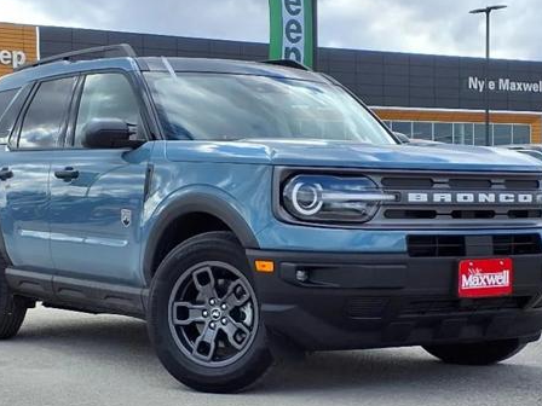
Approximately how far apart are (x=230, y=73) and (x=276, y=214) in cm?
171

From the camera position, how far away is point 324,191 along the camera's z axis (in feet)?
17.3

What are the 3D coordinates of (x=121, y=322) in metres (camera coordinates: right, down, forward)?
(-1.22, 0.97, 8.76)

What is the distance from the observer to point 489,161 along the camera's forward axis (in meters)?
5.75

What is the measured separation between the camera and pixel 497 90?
71210 millimetres

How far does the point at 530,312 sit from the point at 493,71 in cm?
6730

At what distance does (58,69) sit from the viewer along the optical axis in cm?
746

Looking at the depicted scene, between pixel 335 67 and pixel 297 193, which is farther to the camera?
pixel 335 67

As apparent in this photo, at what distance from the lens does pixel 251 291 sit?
216 inches

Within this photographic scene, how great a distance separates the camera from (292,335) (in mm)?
5280

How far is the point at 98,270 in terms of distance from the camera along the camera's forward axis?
6.48 meters

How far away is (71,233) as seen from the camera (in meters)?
6.69

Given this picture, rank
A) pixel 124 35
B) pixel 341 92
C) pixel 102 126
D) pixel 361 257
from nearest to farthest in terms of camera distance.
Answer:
pixel 361 257 < pixel 102 126 < pixel 341 92 < pixel 124 35

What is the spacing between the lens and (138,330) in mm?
8230

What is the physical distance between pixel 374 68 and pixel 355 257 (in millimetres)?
62889

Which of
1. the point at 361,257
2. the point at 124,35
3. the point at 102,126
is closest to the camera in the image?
the point at 361,257

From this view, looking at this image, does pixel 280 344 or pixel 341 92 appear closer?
pixel 280 344

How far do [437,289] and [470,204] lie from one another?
0.52m

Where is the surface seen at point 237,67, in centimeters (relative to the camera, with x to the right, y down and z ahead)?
(-21, -86, 685)

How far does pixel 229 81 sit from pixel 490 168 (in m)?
1.83

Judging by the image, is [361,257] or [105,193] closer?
[361,257]

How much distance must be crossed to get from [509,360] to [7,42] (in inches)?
1993

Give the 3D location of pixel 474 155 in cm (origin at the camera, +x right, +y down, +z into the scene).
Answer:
(111, -26, 587)
